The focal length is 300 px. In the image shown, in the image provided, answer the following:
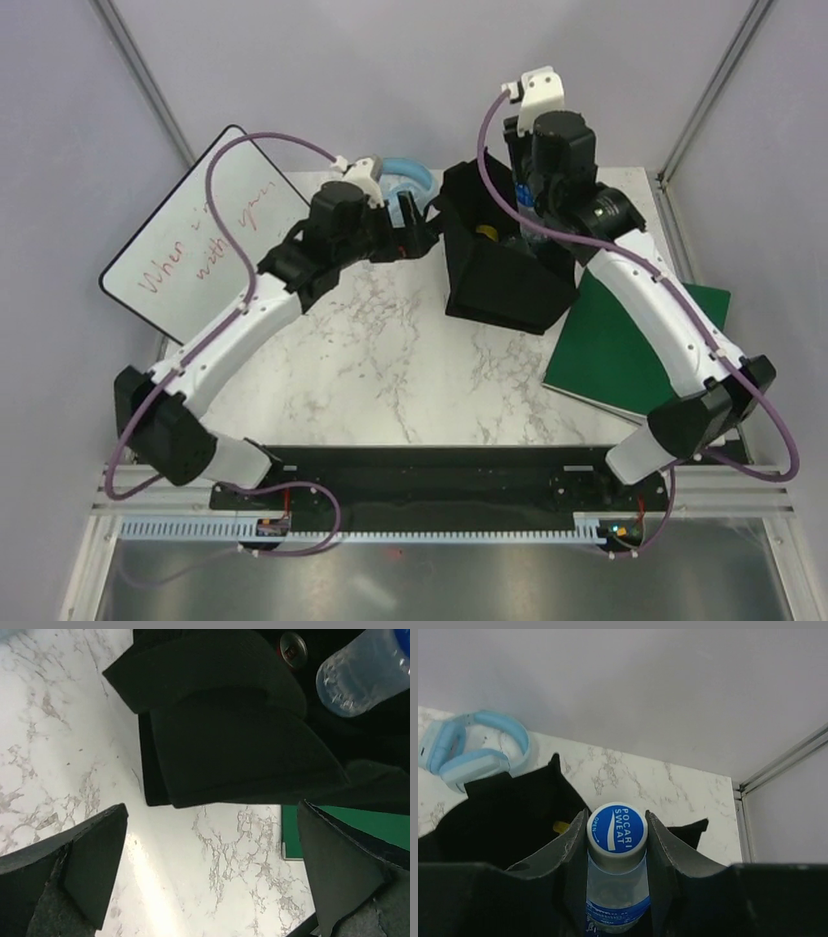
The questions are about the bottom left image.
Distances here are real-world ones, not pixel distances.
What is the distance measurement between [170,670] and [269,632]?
23.1cm

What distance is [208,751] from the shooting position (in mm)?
275

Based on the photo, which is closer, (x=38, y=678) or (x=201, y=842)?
(x=38, y=678)

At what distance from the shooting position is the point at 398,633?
0.203 m

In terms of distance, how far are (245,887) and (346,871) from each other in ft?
1.294

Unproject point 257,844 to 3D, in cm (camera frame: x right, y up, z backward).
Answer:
(8.4, -9.8, -48.5)

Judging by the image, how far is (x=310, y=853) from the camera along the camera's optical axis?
128mm

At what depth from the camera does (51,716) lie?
0.367 m

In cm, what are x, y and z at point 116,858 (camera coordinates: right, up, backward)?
(-4.0, -3.4, -13.8)

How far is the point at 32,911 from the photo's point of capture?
0.247ft

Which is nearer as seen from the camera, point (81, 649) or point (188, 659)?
point (188, 659)

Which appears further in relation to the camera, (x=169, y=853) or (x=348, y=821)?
(x=348, y=821)

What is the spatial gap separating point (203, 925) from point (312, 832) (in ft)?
1.148

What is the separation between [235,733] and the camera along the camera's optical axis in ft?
0.773

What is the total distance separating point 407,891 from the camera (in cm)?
6.3

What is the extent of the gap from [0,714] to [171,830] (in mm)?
247

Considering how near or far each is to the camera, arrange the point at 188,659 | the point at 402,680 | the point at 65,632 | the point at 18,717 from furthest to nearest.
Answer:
the point at 65,632
the point at 18,717
the point at 402,680
the point at 188,659

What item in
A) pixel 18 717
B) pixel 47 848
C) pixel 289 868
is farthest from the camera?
pixel 289 868

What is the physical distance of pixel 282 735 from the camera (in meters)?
0.203

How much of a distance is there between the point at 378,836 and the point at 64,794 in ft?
1.731

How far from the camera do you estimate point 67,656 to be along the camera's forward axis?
1.262 feet

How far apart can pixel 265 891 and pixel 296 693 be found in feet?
1.287

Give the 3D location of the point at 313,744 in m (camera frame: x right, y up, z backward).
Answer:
(0.070, 0.024, -0.191)
